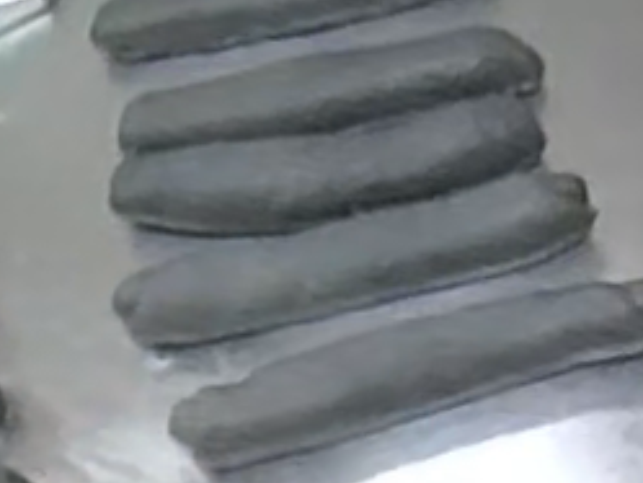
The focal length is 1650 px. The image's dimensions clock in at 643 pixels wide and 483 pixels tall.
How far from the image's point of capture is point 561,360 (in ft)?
1.683

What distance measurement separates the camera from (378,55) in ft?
1.889

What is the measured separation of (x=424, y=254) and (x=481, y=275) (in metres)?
0.019

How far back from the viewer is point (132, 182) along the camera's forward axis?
56.6 centimetres

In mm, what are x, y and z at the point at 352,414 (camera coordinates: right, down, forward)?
(10, 53, 512)

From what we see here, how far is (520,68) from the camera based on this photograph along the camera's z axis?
572mm

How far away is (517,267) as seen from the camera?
0.531 metres

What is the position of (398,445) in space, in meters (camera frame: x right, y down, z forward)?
(0.024, 0.063, 0.512)

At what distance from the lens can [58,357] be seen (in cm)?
55.9

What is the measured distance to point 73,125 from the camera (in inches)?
24.39

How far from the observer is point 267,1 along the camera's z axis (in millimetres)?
621

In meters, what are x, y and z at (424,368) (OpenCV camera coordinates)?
(0.032, 0.039, 0.512)

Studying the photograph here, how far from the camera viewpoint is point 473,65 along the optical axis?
0.566 m
